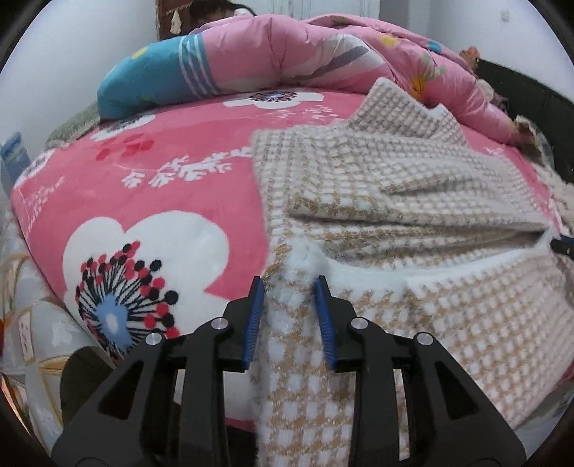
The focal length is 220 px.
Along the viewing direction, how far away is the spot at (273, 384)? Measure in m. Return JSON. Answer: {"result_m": 0.088}
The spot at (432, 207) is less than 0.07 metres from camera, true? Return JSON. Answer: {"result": false}
